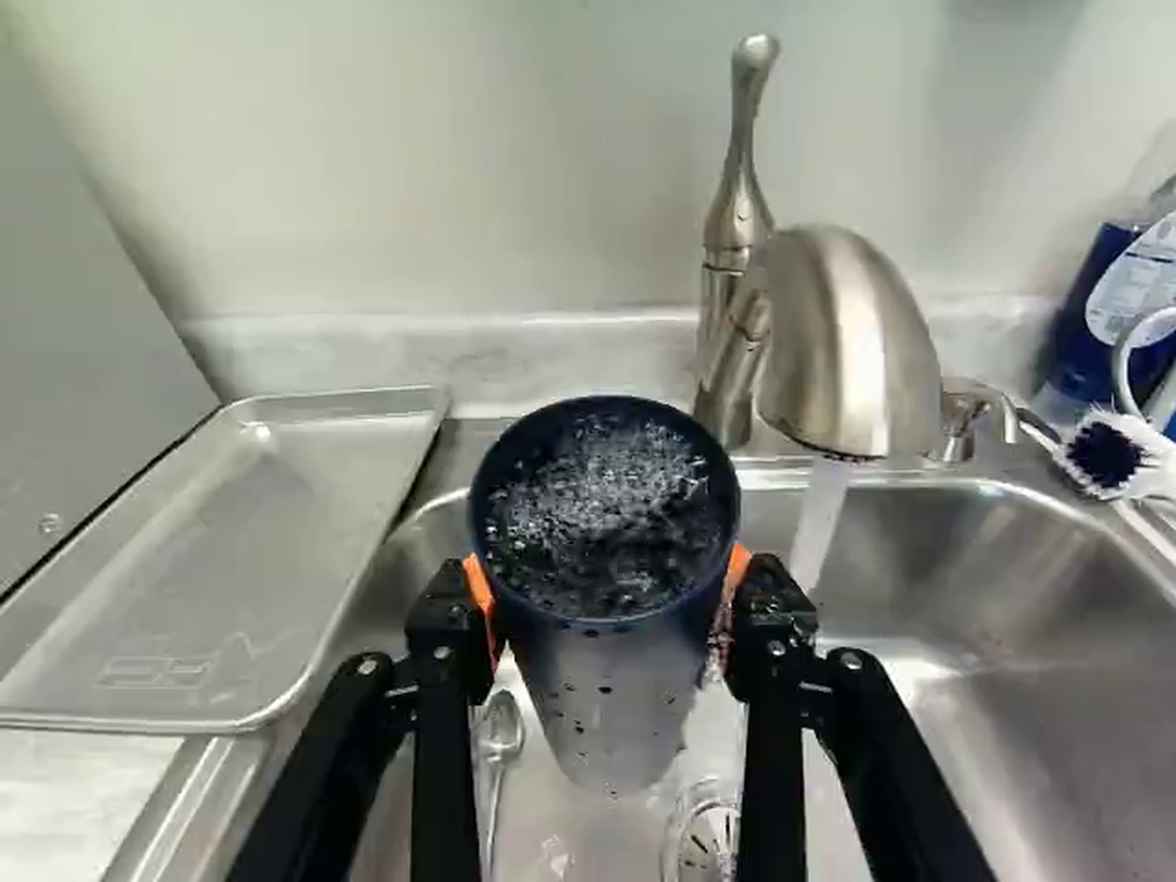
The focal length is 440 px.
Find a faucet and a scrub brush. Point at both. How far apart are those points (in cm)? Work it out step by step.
Faucet: at (811, 304), depth ~ 13.9 cm
Scrub brush: at (1116, 458), depth ~ 32.0 cm
Difference in the image plane ~ 31.9 cm
Depth difference = 32.0 - 13.9 = 18.1 cm
Straight-line distance = sqrt(difference in the image plane**2 + depth difference**2) = sqrt(31.9**2 + 18.1**2) = 36.7 cm
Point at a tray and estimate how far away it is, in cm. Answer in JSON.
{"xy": [186, 614], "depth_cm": 28.3}
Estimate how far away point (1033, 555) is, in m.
0.35
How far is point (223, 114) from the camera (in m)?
0.34
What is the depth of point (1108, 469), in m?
0.32
